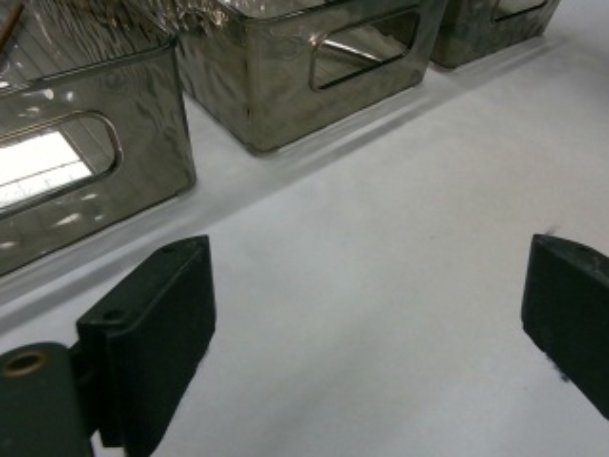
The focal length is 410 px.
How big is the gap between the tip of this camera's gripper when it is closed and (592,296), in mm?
54

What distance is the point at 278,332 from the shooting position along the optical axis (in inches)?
6.65

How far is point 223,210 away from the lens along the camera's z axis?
20.9 centimetres

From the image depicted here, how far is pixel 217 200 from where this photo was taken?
8.38 inches

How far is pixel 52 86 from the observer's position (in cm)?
14.0

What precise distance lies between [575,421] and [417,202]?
0.121 metres

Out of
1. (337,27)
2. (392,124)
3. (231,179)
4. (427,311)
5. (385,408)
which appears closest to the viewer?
(385,408)

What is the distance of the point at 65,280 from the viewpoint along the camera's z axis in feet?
0.589

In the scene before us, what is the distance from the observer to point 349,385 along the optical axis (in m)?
0.156

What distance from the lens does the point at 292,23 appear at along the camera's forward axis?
18.2 centimetres

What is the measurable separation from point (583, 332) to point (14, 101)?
16.8 cm

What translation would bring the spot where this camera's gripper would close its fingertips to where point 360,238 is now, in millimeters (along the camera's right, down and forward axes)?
(9, -2, 90)

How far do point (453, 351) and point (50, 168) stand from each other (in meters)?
0.205

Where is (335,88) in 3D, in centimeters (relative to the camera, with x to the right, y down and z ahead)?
(1.8, -7.9, 23.3)

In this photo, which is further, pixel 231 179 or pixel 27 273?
pixel 231 179

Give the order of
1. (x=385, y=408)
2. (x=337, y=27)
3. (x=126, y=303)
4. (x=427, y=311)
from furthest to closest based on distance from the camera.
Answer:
(x=337, y=27) → (x=427, y=311) → (x=385, y=408) → (x=126, y=303)

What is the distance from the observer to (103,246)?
0.628 feet

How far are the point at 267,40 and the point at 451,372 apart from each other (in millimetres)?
160

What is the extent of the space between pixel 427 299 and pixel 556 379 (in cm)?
6.0

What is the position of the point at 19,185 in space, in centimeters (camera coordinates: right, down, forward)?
(-13.1, -2.0, 20.0)

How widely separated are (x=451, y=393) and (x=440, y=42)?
0.819 ft

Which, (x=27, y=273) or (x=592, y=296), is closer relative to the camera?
(x=592, y=296)

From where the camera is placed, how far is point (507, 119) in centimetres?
27.7

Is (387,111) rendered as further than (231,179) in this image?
Yes

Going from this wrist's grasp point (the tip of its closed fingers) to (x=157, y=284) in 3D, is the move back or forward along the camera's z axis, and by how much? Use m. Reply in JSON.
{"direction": "back", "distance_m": 0.036}

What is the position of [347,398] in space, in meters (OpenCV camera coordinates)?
(0.016, 0.064, 0.153)

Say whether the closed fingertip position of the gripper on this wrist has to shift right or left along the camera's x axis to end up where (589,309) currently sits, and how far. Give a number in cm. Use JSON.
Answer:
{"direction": "right", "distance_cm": 3.5}
